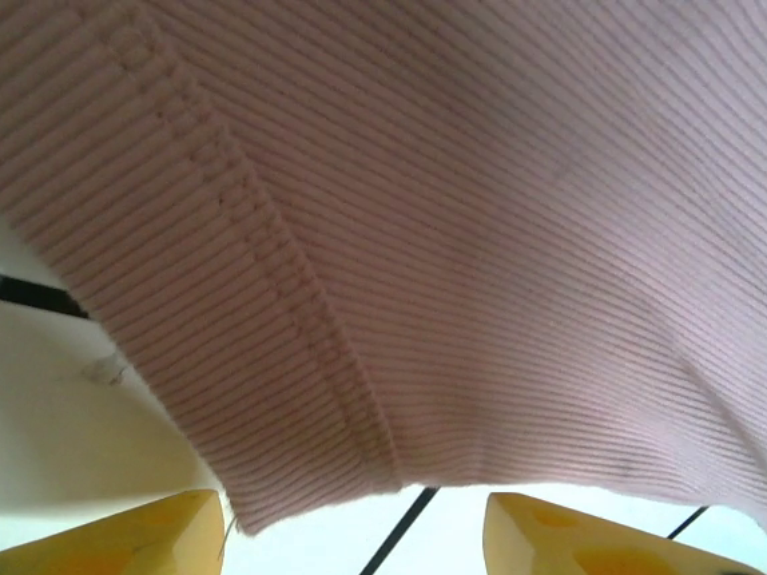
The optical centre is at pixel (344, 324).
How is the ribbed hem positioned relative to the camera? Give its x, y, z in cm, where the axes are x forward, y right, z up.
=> 5.7, -3.1, 2.4
